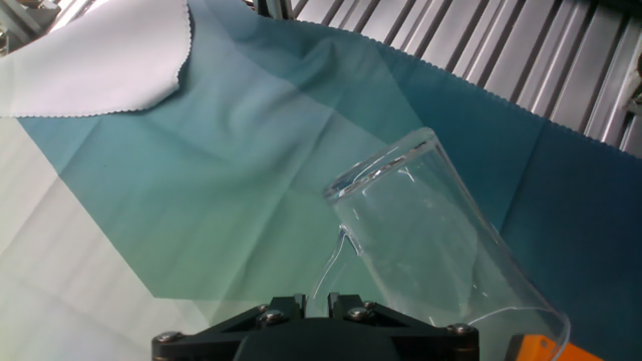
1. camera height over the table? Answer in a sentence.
The lens's height over the table is 465 mm.
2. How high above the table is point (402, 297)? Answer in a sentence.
Relative to the table, the height of point (402, 297) is 19 mm.
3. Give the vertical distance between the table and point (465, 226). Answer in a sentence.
Relative to the table, the height of point (465, 226) is 37 mm.
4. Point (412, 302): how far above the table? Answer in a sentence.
Relative to the table, the height of point (412, 302) is 20 mm.
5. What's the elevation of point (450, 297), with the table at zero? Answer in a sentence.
Relative to the table, the height of point (450, 297) is 28 mm.
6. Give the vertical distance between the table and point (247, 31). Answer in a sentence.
Point (247, 31) is 22 mm above the table.
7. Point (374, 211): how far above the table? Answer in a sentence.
Measured up from the table, point (374, 211) is at 26 mm.
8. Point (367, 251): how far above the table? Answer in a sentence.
Measured up from the table, point (367, 251) is at 15 mm.
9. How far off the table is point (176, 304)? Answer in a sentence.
Point (176, 304) is 0 mm above the table.
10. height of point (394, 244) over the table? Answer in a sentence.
Measured up from the table, point (394, 244) is at 26 mm.
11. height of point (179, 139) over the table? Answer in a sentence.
Point (179, 139) is 0 mm above the table.
